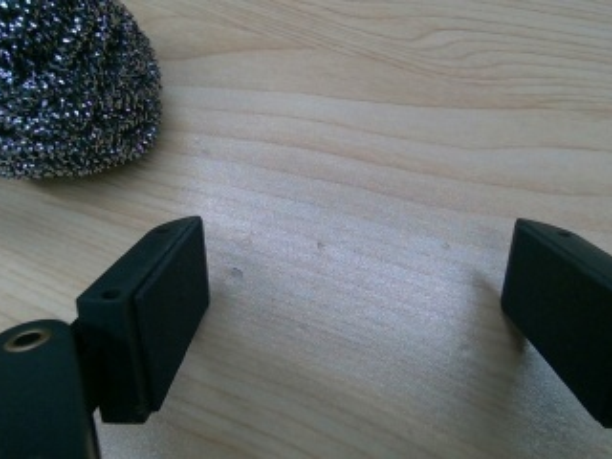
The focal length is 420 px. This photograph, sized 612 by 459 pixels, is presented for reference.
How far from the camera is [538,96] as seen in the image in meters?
0.137

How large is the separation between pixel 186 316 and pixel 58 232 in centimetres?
6.1

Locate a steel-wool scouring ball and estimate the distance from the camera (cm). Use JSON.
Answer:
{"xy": [37, 81], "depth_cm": 9.3}

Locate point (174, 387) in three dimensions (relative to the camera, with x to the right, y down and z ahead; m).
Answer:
(-0.031, 0.037, 0.099)

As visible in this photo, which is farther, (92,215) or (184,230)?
(92,215)

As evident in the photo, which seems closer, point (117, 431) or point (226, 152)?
point (117, 431)

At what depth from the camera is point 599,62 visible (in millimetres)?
144

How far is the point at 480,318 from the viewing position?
0.343ft

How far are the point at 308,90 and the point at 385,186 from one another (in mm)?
44

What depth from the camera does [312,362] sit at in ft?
0.331

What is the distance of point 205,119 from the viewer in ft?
0.443

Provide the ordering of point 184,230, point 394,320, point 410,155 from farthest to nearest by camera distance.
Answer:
point 410,155 → point 394,320 → point 184,230

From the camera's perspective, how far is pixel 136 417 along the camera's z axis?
0.066 m

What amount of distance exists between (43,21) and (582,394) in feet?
0.420

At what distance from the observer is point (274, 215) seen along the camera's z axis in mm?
119

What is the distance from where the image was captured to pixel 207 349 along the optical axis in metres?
0.103

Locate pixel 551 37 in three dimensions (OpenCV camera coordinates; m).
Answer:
(0.091, -0.071, 0.150)
